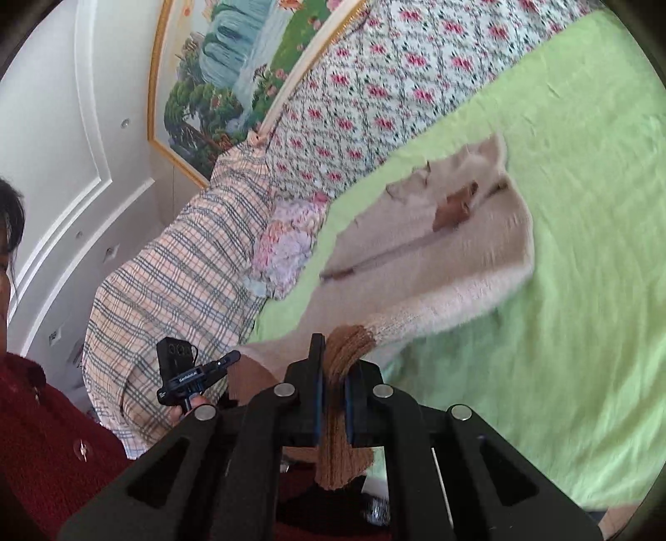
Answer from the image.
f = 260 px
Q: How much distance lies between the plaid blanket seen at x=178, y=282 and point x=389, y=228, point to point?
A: ~0.677 m.
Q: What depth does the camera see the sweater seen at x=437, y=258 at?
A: ~0.302 m.
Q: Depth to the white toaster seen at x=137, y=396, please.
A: This image doesn't seem to have a white toaster in it.
